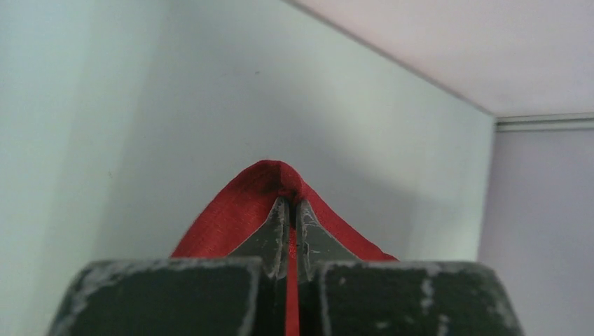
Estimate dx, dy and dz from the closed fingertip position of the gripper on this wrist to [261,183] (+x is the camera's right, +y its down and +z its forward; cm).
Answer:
(-1.7, -1.0, 0.1)

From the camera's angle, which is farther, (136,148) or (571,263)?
(571,263)

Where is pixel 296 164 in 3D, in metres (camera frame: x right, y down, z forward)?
(-0.002, -0.006, 0.352)

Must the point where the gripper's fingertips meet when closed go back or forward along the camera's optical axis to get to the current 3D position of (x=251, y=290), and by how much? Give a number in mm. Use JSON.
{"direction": "back", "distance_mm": 115}

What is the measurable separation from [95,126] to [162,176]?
6.5cm

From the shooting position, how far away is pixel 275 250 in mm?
83

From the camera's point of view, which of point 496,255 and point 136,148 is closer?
point 136,148

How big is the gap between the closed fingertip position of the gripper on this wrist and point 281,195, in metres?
0.008

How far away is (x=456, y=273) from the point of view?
0.033 m

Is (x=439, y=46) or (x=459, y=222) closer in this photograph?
(x=439, y=46)

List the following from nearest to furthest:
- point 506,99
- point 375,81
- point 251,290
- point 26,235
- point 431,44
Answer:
point 251,290 < point 26,235 < point 431,44 < point 375,81 < point 506,99

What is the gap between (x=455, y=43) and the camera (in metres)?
0.373

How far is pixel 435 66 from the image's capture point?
1.463 feet

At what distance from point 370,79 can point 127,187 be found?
325mm

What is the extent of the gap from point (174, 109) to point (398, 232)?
1.233 ft

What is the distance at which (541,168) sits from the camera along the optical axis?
0.637 m

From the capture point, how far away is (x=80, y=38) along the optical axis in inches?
8.85

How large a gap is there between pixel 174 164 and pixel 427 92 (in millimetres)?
416

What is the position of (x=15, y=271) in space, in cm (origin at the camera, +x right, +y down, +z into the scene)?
(-20.2, 7.3, 21.3)

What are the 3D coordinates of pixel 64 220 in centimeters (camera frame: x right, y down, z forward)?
(-17.8, 3.9, 22.7)

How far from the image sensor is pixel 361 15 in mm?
341

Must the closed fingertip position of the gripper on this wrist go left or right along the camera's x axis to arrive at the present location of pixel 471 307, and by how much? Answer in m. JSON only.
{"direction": "right", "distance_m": 0.019}

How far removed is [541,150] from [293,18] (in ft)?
2.055

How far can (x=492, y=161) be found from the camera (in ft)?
2.344

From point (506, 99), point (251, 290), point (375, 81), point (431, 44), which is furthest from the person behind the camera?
point (506, 99)

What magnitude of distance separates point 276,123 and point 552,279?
0.656 m

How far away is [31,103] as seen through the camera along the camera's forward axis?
0.211m
